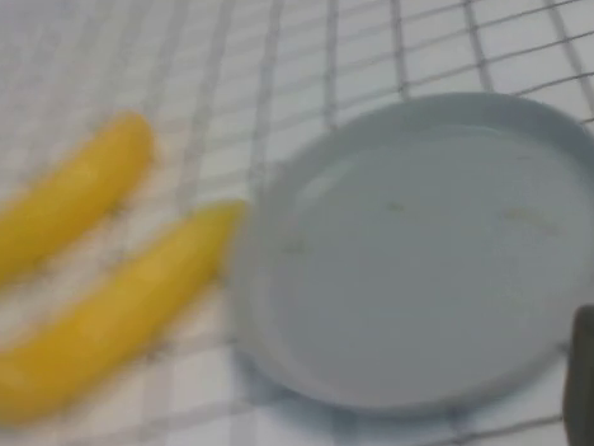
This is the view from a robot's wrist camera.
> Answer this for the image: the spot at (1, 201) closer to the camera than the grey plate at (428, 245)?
Nope
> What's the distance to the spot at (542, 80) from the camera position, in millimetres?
425 millimetres
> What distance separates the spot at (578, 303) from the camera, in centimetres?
29.9 centimetres
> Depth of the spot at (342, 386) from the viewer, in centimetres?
32.5 centimetres
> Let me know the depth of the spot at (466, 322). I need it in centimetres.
31.9 centimetres
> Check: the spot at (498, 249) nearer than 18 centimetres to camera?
Nope
